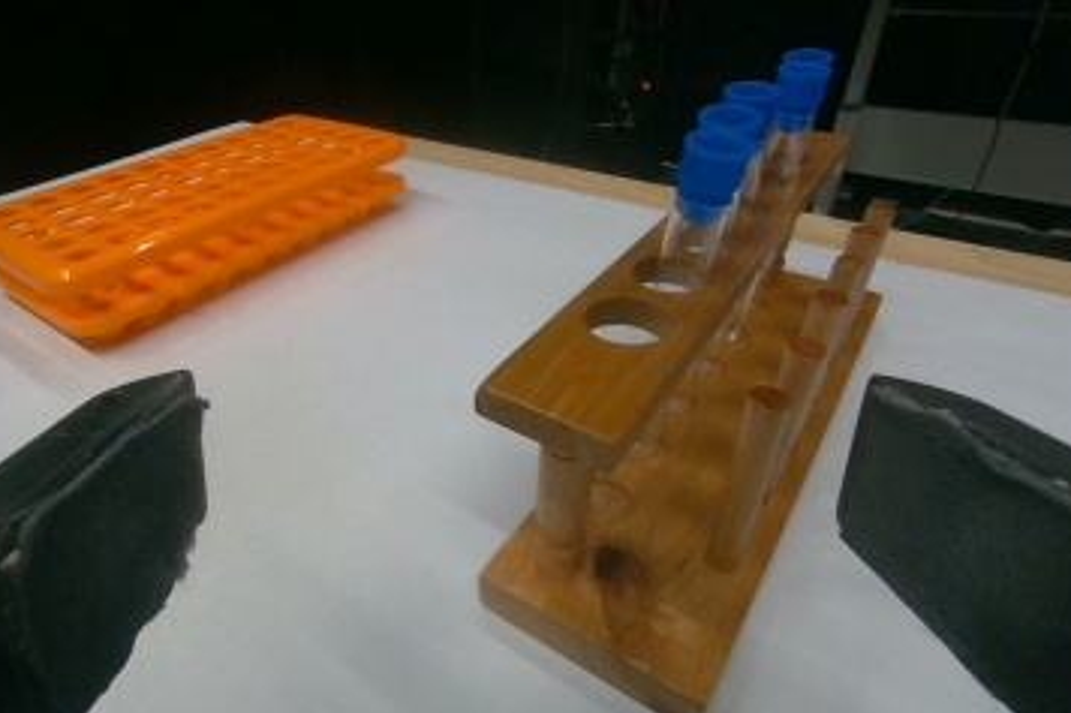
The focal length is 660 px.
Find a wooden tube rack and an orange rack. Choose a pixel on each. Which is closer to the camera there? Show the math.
Wooden tube rack: pixel (603, 579), depth ≈ 18.7 cm
Orange rack: pixel (127, 242), depth ≈ 32.1 cm
Depths: 18.7 < 32.1
Answer: wooden tube rack
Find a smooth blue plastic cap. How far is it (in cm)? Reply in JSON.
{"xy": [762, 100], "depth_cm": 19.4}
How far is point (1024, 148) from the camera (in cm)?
131.0
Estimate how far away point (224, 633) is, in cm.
19.5
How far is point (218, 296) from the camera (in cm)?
37.0
